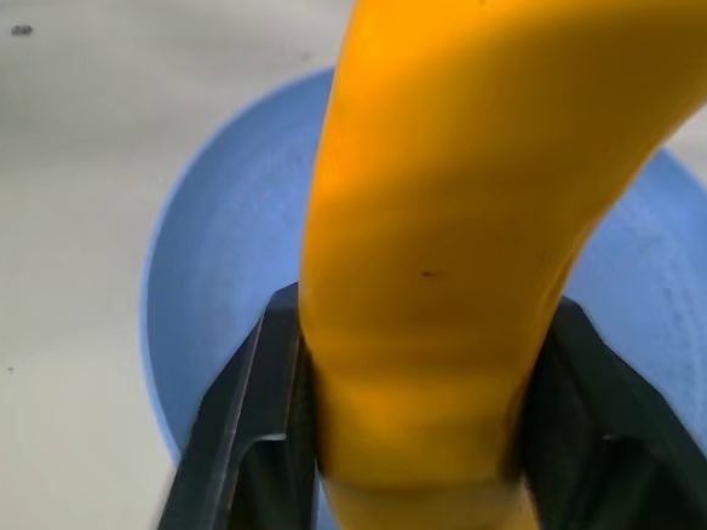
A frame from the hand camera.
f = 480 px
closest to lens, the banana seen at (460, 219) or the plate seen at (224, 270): The banana.
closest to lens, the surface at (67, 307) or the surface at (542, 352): The surface at (542, 352).
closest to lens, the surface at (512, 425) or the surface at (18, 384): The surface at (512, 425).
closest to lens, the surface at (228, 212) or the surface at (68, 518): The surface at (68, 518).
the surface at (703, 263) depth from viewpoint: 7.2in.
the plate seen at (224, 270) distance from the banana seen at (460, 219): 5.0in.
